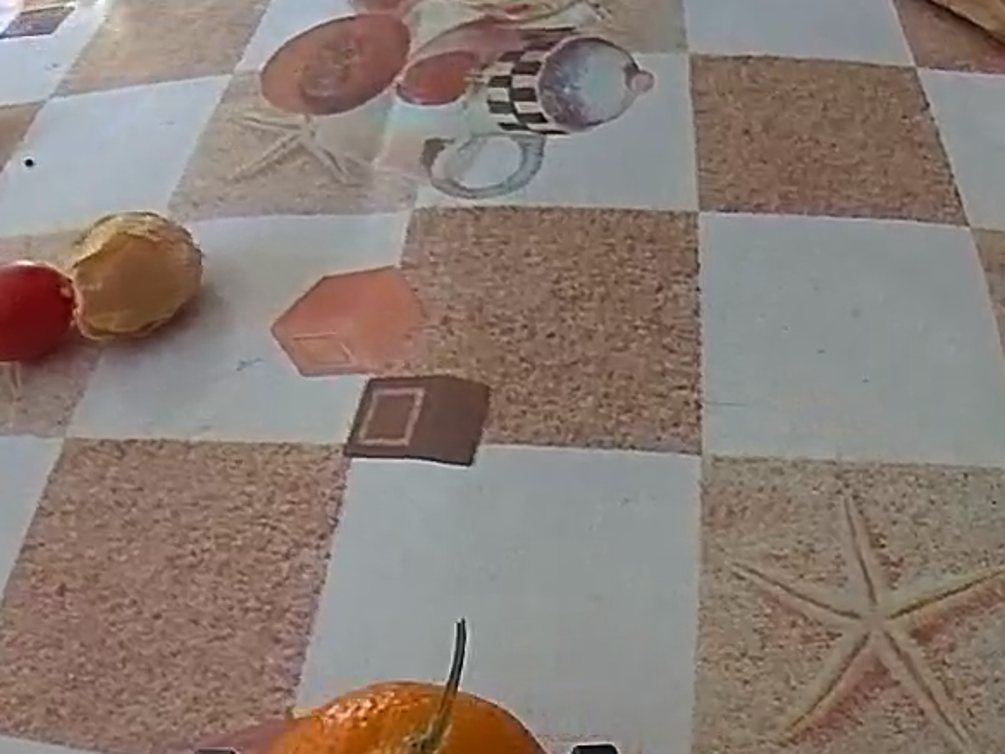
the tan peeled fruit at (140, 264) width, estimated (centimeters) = 2.8
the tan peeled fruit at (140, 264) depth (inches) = 8.3
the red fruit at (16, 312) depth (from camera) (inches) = 8.5
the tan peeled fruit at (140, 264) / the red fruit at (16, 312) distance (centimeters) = 3.1
